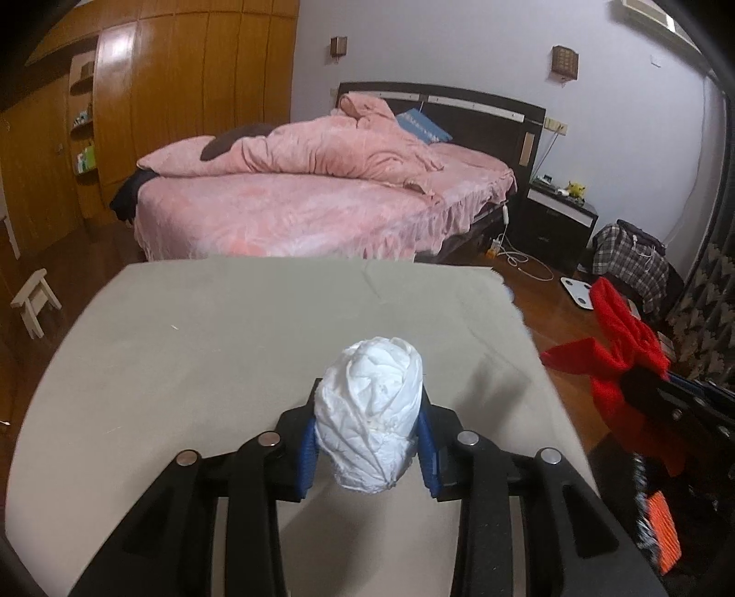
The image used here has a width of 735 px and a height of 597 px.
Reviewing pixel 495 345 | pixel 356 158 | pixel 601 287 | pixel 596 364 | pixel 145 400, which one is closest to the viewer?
pixel 596 364

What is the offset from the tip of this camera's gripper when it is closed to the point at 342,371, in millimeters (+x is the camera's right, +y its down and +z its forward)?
(-8, -14, -34)

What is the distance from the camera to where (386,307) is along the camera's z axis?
29.5 centimetres

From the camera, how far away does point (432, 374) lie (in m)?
0.233

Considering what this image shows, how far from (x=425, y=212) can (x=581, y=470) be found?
0.786m

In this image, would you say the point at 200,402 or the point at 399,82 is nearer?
the point at 200,402

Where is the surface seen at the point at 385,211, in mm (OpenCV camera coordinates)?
(45, -263, 699)

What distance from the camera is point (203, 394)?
0.193 metres

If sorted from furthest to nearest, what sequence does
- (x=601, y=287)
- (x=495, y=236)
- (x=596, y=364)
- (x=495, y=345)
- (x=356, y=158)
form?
(x=495, y=236), (x=356, y=158), (x=495, y=345), (x=601, y=287), (x=596, y=364)

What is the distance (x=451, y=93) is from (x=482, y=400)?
2.340 m

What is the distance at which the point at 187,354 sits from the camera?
0.723 feet

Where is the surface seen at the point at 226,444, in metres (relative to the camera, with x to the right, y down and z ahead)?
(-0.100, 0.093, 0.165)

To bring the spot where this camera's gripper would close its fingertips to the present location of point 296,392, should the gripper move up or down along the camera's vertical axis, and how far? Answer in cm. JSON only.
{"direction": "down", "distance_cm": 2.7}

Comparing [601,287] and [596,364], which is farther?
[601,287]

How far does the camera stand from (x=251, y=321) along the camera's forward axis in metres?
0.262

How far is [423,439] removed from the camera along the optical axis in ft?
0.282

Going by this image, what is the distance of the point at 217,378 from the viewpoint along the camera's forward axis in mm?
206

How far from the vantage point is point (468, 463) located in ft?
0.228

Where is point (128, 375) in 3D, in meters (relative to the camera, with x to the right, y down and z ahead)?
(-0.225, 0.059, 0.189)

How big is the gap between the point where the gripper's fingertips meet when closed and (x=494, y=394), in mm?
145

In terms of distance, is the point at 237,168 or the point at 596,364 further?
the point at 237,168

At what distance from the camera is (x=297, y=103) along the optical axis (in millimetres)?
2579

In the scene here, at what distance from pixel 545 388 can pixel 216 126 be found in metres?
3.294

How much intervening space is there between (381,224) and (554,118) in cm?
182.8

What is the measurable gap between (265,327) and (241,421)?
0.101 metres

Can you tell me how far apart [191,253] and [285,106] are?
3188 millimetres

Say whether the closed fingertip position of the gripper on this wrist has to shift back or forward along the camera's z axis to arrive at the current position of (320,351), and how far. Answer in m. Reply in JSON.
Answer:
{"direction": "forward", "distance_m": 0.111}
